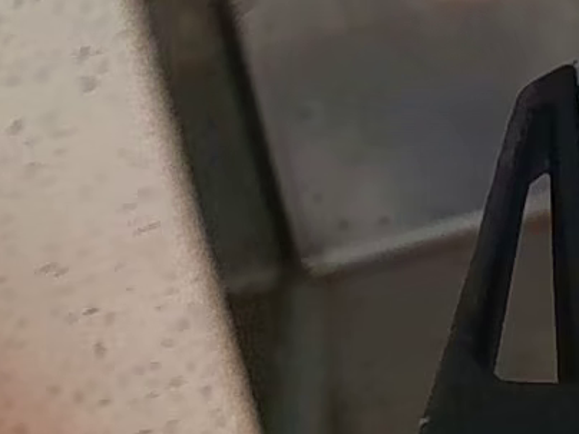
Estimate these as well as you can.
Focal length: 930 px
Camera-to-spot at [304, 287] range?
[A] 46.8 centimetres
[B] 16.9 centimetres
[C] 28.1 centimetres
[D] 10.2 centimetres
[A]

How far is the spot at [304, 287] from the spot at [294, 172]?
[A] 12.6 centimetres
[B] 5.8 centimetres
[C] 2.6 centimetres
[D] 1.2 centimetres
[B]

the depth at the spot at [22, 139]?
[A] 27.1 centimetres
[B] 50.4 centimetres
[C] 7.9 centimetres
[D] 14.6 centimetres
[A]

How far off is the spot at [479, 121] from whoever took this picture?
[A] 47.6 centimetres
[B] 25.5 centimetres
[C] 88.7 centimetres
[A]

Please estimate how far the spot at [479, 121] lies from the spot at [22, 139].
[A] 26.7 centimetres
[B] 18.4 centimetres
[A]

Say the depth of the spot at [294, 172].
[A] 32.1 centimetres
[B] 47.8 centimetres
[B]

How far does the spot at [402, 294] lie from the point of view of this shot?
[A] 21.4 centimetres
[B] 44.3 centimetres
[B]

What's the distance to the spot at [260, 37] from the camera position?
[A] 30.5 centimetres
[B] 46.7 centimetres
[B]

